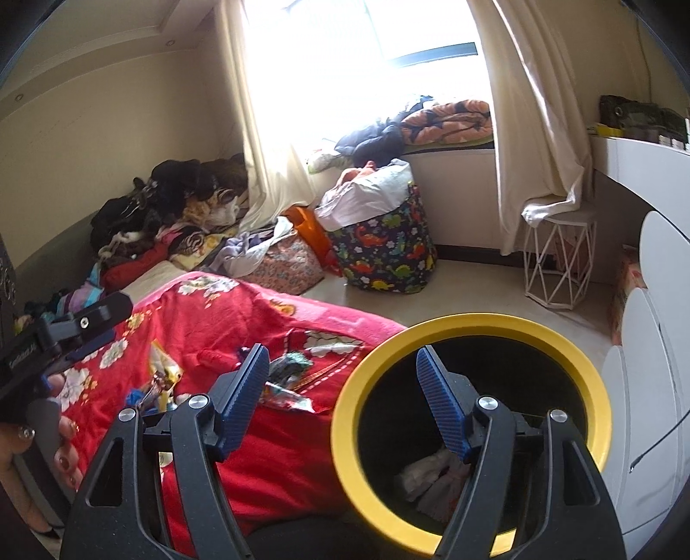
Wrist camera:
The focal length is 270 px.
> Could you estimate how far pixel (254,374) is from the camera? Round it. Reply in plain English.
The image puts pixel (254,374) at a depth of 0.1 metres.
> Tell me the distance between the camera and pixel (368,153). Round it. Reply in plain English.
In camera coordinates, pixel (368,153) has a depth of 1.4 metres.
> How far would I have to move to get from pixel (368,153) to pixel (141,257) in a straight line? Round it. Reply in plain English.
The actual distance between pixel (368,153) and pixel (141,257) is close to 1.6 metres.
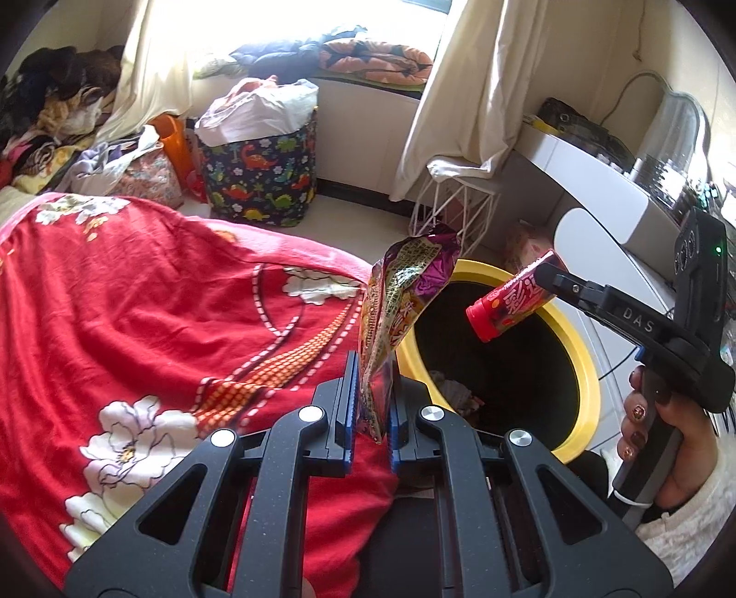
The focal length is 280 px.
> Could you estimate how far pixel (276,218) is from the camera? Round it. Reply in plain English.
The image puts pixel (276,218) at a depth of 1.2 metres.
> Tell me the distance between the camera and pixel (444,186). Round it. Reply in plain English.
In camera coordinates, pixel (444,186) has a depth of 1.2 metres.
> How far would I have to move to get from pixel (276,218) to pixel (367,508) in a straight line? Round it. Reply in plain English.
The actual distance between pixel (276,218) and pixel (367,508) is close to 1.2 metres.
